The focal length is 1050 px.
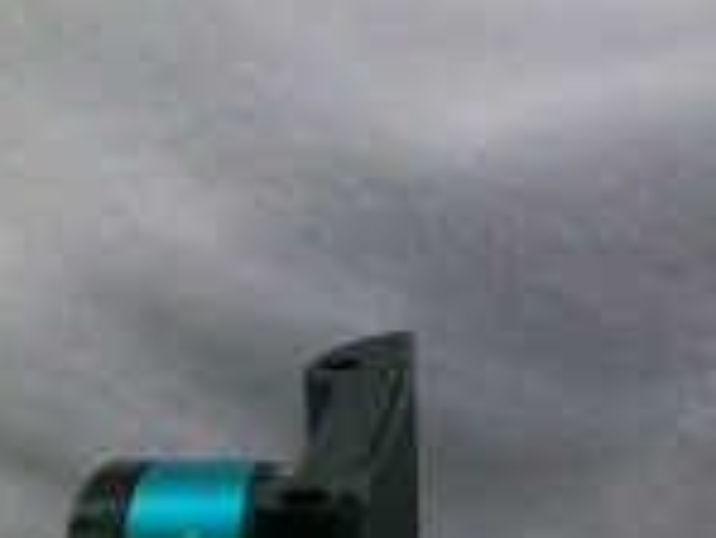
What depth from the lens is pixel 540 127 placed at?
0.473ft

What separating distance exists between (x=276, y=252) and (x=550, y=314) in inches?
1.41

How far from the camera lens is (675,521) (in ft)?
0.390

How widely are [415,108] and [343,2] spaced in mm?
27

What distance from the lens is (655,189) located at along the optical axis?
0.451ft

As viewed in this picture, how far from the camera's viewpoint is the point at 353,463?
81mm

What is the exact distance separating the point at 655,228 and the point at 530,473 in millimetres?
37

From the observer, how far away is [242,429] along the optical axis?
5.23 inches

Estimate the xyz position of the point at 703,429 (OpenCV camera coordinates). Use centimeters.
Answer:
(4.3, 2.0, 12.5)

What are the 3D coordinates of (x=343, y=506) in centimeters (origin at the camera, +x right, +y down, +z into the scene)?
(-0.1, 1.7, 7.6)

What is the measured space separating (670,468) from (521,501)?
0.74 inches

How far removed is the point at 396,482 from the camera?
9.1cm

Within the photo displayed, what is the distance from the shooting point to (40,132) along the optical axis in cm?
14.6

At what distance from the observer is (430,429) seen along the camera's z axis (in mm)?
129

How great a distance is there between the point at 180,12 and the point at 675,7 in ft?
0.254

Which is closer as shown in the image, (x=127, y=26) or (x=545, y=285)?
(x=545, y=285)

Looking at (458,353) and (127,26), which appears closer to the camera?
(458,353)

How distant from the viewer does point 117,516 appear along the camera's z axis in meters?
0.084

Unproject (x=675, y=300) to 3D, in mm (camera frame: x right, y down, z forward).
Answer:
(42, 4, 133)

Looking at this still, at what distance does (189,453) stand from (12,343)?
0.080ft
